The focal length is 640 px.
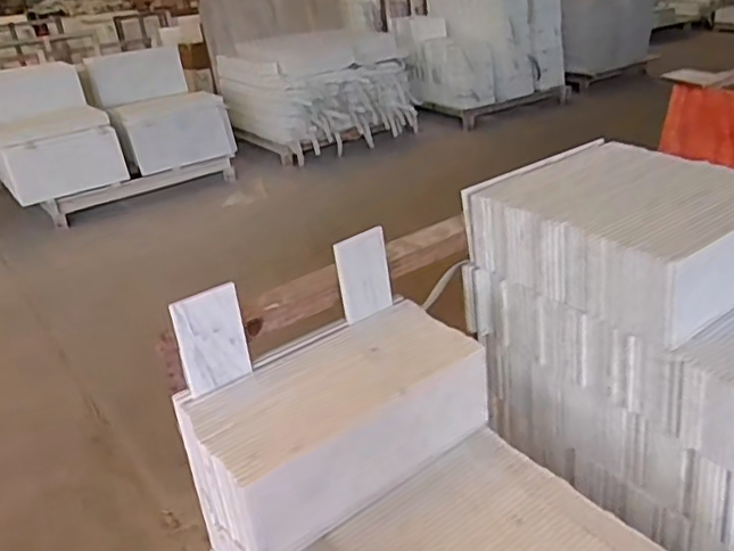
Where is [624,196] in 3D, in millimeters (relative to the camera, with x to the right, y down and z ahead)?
(490, -151, 1222)

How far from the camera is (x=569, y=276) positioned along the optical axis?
112.0 centimetres

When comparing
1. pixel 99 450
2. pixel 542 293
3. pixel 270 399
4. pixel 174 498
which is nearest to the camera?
pixel 270 399

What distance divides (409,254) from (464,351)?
28.0cm

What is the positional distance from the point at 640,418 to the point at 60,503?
5.544ft

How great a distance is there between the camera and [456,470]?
1.035 meters

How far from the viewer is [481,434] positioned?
43.75 inches

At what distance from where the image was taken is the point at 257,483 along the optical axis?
0.809 m

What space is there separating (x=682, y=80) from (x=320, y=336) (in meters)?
1.232

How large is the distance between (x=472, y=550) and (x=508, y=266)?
1.753 feet

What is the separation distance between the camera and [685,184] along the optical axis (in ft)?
3.929

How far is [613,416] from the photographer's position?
1.144 m

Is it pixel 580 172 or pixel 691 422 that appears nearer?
pixel 691 422

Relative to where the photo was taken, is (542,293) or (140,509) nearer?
(542,293)

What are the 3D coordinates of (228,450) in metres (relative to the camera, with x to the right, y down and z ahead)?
(-0.188, 0.237, 0.865)

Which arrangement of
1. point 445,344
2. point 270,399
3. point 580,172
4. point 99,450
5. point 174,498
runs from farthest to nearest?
point 99,450
point 174,498
point 580,172
point 445,344
point 270,399

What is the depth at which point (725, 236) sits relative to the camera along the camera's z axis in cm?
111.2

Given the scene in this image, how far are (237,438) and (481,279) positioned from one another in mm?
618

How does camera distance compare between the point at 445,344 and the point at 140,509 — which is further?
the point at 140,509

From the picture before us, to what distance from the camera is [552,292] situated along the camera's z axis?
1.165m

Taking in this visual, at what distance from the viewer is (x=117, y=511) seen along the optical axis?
1.828 meters

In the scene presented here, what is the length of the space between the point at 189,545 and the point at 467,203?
1166 millimetres

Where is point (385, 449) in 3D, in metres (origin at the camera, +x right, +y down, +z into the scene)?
(0.028, 0.264, 0.971)
